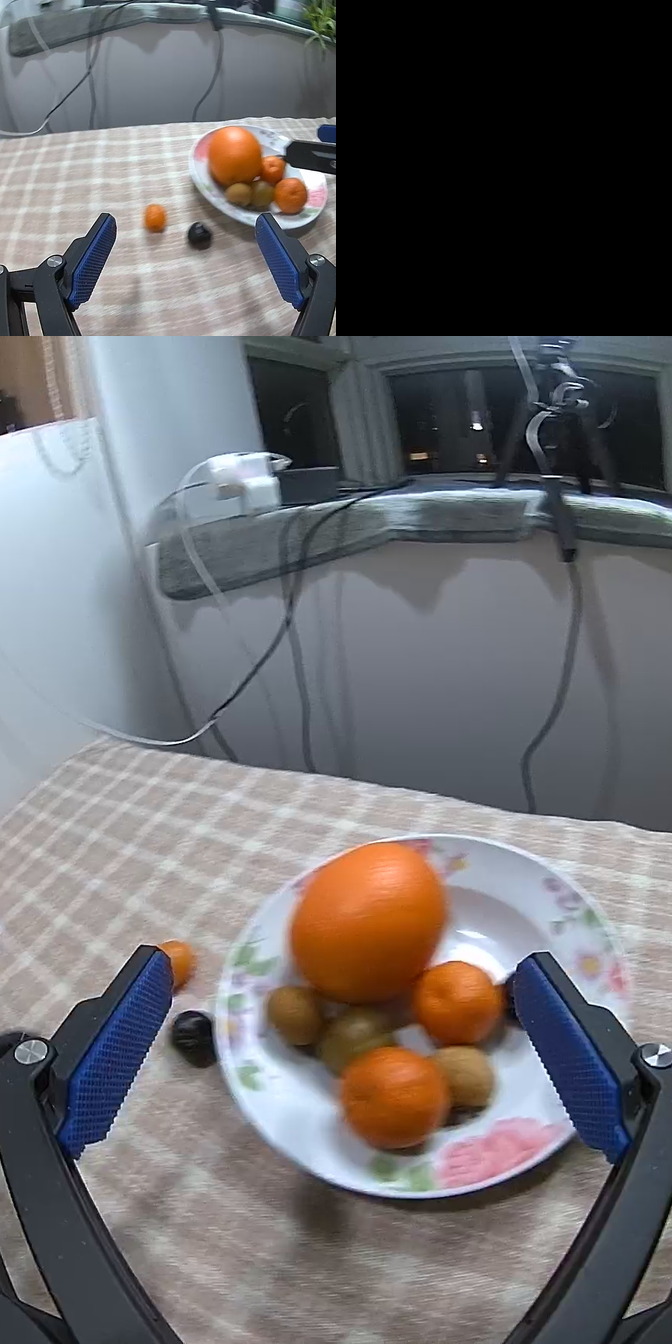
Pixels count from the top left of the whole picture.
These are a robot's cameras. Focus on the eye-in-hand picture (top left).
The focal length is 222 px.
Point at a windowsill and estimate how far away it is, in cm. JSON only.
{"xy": [154, 14], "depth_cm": 36.3}
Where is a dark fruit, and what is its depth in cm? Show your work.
Location: (199, 235)
Edge pixels: (186, 235), (212, 235)
Apparent size = 212 - 186 = 26 px
Physical size ≈ 2.4 cm
Distance from the camera = focal length × physical size / apparent size = 222 × 2.4 / 26 = 20.5 cm
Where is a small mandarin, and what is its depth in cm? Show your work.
Location: (155, 217)
Edge pixels: (143, 217), (167, 219)
Apparent size = √((167 - 143)² + (219 - 217)²) = 24 px
Physical size ≈ 2.4 cm
Distance from the camera = focal length × physical size / apparent size = 222 × 2.4 / 24 = 22.2 cm
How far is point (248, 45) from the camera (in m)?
0.460
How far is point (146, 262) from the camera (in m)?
0.189
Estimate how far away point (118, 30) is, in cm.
38.0
